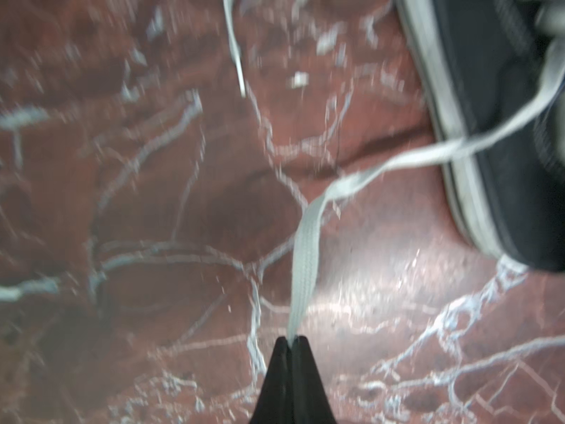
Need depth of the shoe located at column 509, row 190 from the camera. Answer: 0.118 metres
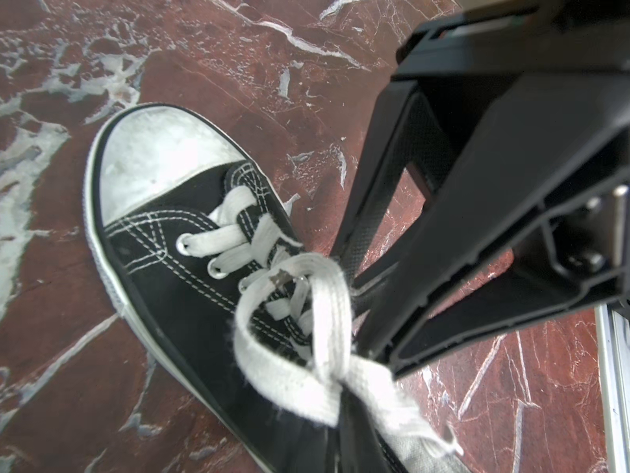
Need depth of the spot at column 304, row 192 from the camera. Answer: 0.197 metres
